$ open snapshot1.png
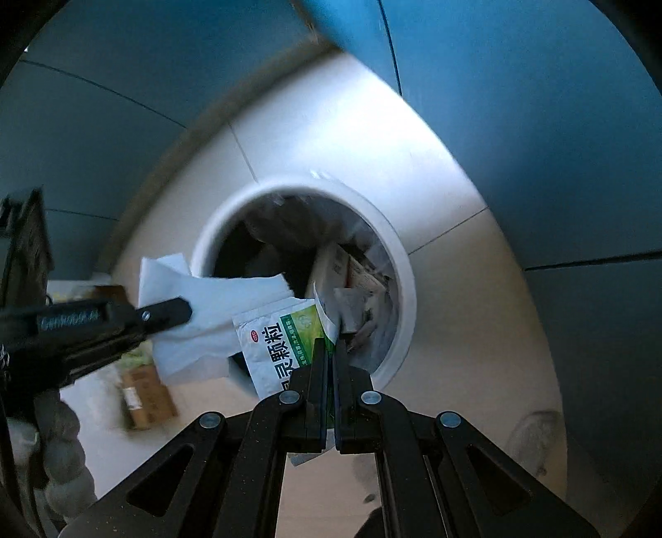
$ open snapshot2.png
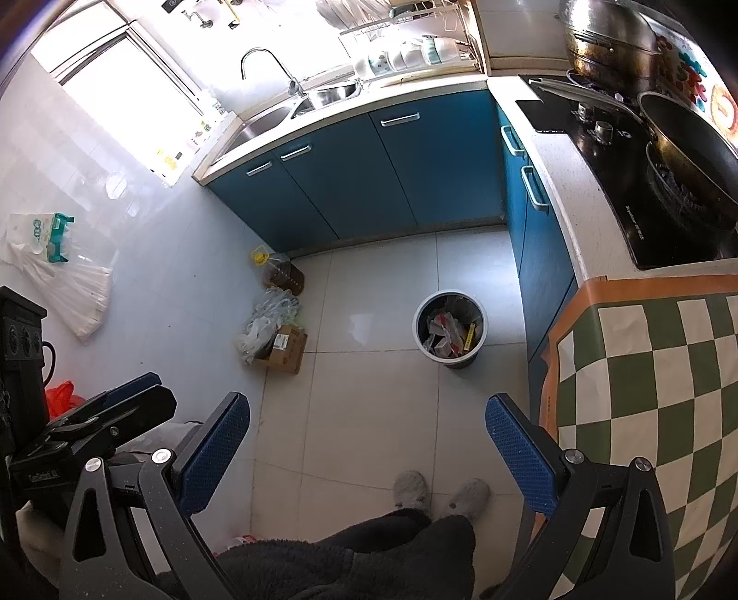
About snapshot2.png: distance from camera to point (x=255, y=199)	1144 mm.
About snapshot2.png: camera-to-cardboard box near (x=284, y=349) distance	1202 mm.
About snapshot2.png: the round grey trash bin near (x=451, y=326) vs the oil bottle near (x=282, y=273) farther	The oil bottle.
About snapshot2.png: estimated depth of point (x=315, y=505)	993 mm.
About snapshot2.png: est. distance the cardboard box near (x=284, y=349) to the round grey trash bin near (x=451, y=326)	702 mm.
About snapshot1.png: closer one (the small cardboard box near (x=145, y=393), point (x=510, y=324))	Point (x=510, y=324).
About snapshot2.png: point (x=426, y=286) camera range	1220 mm.
